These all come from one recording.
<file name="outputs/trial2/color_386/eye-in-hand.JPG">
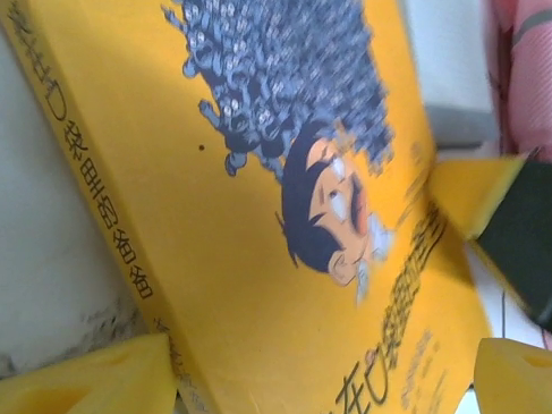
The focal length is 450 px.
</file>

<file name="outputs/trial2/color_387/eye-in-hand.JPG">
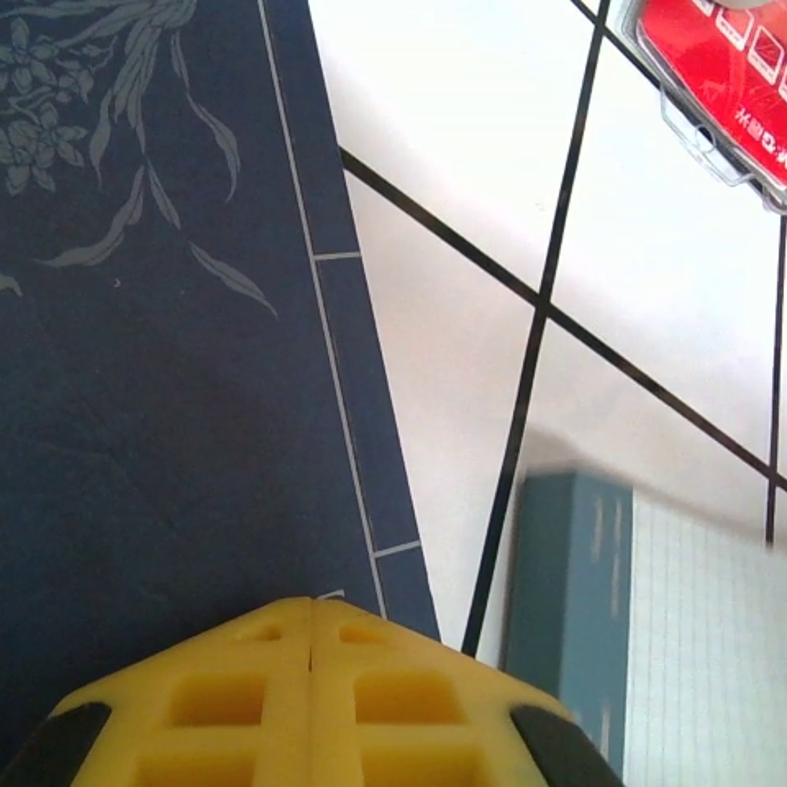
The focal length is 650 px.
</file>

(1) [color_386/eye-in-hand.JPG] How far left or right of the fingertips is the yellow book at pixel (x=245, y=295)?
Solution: 0.019 metres to the left, approximately.
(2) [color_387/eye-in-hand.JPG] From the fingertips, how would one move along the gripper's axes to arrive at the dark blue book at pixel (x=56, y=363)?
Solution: About 0.033 metres to the left, 0.039 metres up and 0.009 metres forward.
